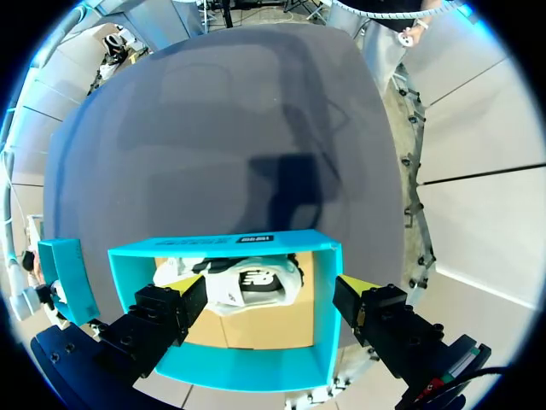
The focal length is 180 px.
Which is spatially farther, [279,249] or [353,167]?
[353,167]

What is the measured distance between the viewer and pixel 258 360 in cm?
30.5

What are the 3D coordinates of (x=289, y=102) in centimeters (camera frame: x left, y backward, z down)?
(-4.0, -34.9, -23.7)

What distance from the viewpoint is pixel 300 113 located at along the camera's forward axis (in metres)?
0.349

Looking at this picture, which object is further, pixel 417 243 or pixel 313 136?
pixel 417 243

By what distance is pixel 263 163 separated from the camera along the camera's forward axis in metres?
0.349

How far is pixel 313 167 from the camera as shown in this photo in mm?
348

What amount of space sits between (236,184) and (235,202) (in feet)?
0.117

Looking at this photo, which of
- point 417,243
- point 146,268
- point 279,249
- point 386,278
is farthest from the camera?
point 417,243

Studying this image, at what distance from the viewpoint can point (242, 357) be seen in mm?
313

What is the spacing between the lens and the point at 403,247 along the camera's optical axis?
347 mm

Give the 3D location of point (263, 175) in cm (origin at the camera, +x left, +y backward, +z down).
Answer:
(1.7, -34.9, -6.6)

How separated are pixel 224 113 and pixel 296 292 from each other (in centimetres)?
37.7

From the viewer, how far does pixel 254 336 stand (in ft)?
1.128

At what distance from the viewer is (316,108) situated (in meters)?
0.349

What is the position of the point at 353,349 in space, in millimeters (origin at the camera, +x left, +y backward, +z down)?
(-689, -1055, 1181)

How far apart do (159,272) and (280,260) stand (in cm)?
23.0

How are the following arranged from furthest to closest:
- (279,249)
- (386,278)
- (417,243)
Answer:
(417,243) > (386,278) > (279,249)

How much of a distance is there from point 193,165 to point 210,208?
0.102 metres

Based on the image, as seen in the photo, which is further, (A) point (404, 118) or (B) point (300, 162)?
(A) point (404, 118)

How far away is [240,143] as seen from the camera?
1.147ft

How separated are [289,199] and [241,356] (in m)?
0.382

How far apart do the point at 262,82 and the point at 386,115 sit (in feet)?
1.051
